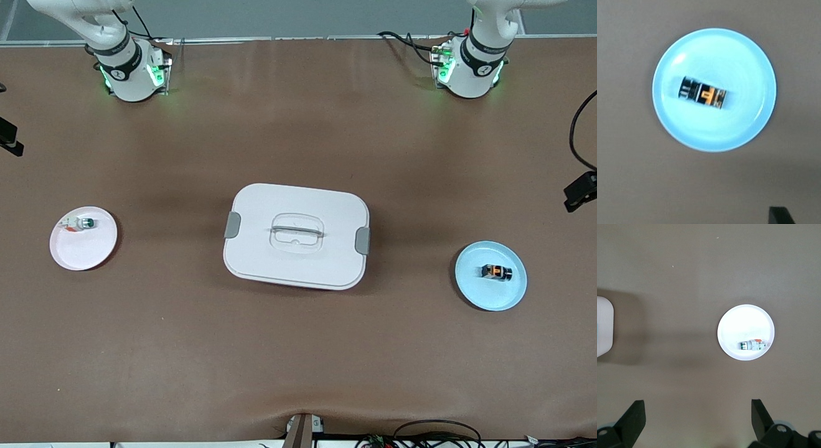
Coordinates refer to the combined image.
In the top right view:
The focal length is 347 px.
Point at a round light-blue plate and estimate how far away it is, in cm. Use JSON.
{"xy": [750, 111], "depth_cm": 53.2}
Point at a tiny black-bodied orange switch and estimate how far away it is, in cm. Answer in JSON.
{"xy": [702, 93], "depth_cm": 50.0}
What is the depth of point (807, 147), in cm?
53.7
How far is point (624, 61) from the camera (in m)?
0.541
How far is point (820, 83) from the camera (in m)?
0.529
